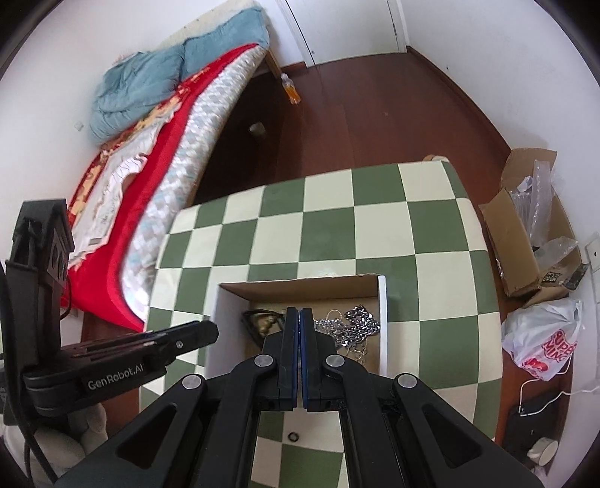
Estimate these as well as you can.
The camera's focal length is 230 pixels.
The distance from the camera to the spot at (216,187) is 119.2 centimetres.
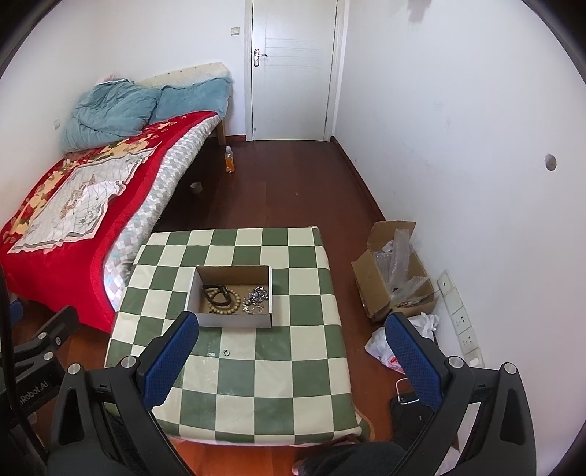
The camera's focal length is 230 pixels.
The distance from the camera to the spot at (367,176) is 158.4 centimetres.
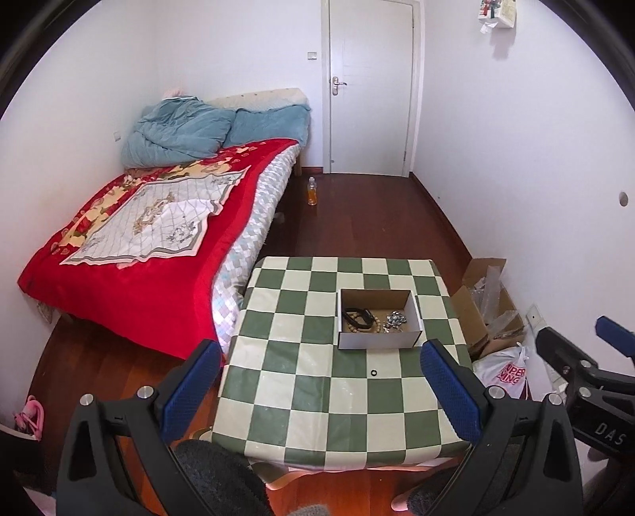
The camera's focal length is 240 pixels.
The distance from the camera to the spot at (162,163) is 155.3 centimetres.
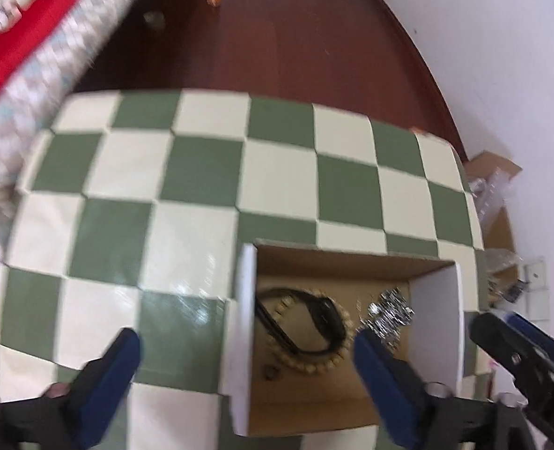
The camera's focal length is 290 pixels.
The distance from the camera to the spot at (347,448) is 20.5 centimetres.
